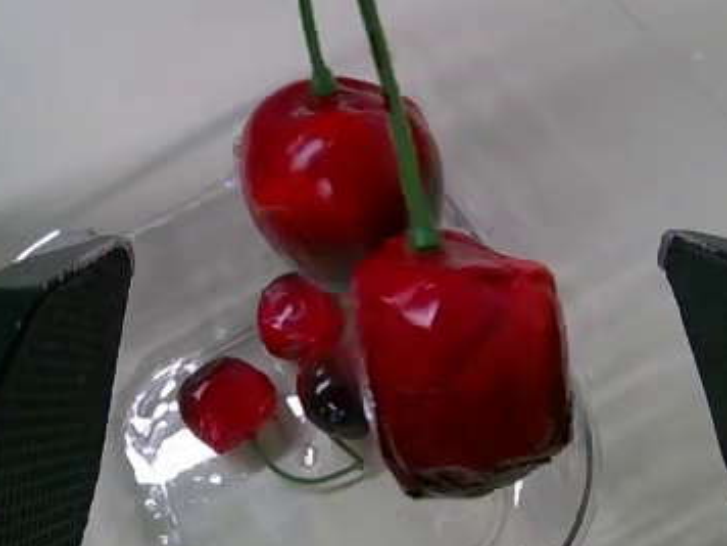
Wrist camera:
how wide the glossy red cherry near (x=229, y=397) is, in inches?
1.1 in
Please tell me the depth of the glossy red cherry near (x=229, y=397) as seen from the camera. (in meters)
0.258 m
